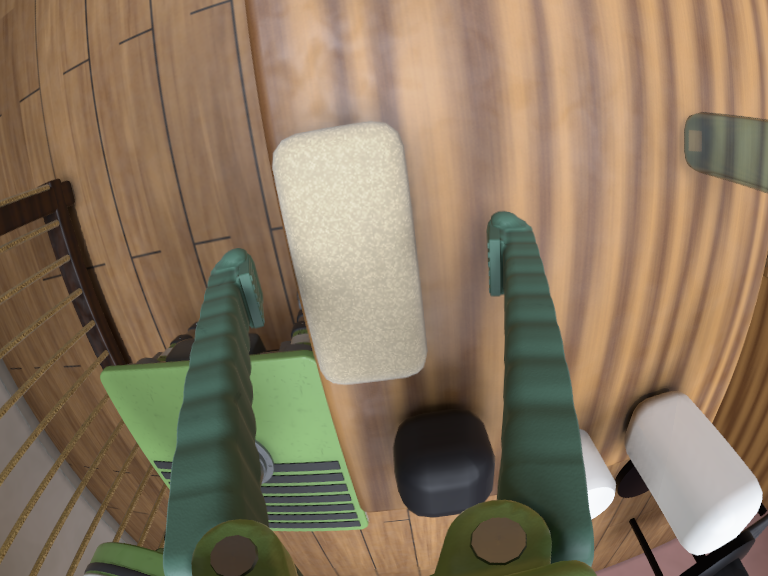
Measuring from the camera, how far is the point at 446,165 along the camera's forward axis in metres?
0.265

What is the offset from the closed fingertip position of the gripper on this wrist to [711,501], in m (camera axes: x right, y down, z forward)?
(0.302, 0.210, -0.017)

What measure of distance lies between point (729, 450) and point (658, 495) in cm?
9.0

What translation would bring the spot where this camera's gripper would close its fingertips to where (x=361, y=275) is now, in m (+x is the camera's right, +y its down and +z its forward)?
(-0.007, 0.009, 0.026)

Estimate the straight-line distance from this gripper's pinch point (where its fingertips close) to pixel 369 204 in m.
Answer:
0.036

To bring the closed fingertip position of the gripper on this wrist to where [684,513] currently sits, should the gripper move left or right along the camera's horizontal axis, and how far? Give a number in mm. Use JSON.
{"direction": "right", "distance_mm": 294}

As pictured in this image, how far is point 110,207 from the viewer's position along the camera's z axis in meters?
1.014

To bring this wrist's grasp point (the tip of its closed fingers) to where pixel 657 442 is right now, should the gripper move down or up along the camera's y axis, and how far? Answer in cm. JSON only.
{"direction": "down", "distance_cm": 17.9}

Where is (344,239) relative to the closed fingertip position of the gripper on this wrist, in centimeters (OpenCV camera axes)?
(-1.8, -1.4, 1.6)

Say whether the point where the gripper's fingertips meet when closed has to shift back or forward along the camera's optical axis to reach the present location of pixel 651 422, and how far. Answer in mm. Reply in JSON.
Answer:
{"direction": "forward", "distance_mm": 94}

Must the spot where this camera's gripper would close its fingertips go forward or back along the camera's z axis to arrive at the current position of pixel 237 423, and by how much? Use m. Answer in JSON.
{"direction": "back", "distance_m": 0.137}

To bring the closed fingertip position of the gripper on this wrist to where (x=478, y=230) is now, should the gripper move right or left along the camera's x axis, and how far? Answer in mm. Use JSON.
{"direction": "right", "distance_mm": 80}

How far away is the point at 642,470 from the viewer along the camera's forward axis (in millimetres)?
325

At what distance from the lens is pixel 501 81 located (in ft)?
0.787

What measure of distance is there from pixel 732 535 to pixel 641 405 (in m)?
0.189

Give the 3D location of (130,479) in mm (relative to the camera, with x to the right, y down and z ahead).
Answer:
(-1374, 1038, 1578)

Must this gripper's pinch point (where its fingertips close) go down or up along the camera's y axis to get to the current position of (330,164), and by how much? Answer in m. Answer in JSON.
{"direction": "up", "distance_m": 0.059}

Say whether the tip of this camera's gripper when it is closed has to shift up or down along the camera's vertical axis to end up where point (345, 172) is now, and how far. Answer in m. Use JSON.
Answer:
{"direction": "up", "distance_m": 0.054}

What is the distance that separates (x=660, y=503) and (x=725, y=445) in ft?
0.301

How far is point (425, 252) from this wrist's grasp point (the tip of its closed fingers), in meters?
0.072
